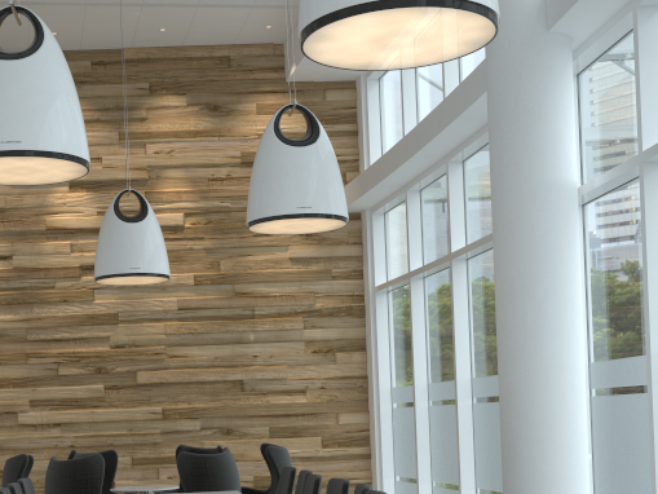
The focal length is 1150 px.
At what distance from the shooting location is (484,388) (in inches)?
490

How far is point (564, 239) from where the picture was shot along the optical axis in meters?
9.04

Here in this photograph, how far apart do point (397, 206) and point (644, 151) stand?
7378 millimetres

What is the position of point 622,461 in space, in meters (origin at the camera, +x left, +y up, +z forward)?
(-2.29, -1.68, 9.07)

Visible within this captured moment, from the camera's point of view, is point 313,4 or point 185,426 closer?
point 313,4

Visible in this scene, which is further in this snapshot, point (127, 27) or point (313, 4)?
point (127, 27)

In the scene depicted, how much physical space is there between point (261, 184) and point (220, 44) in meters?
7.23

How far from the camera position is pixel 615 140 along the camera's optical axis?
9321 mm

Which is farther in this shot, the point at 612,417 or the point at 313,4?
the point at 612,417

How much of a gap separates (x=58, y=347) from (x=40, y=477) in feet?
6.05

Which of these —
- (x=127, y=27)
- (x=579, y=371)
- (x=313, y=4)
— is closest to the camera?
(x=313, y=4)

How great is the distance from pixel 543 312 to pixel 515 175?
1.08m

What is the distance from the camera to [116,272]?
12.7 meters

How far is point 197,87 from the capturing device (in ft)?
54.0

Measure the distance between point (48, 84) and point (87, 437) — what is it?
30.5 ft

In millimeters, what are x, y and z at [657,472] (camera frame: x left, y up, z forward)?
(-2287, -1575, 8099)

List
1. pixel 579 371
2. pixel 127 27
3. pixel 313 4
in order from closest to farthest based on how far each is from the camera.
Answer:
pixel 313 4
pixel 579 371
pixel 127 27

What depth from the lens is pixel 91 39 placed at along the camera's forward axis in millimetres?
15993

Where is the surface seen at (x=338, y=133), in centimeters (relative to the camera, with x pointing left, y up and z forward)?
(-11, 156, 1661)

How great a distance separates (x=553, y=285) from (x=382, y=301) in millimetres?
7187

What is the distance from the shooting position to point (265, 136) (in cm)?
998

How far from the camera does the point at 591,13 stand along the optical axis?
889 centimetres

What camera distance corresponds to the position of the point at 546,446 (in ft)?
28.8
